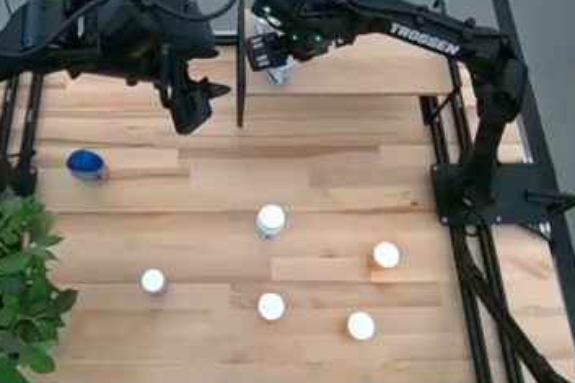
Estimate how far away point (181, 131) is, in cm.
62.8
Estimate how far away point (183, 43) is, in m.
0.60
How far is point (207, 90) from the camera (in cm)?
62.8
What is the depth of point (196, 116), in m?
0.61
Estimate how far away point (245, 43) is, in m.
0.83
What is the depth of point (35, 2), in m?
0.54
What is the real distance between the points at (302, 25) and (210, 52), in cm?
14.9
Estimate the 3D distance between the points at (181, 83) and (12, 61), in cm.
19.7
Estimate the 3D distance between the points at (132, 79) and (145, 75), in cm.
1.7
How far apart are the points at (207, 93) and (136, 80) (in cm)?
8.8
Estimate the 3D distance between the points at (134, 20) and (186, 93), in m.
0.13
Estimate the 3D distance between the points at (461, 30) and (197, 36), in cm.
34.4
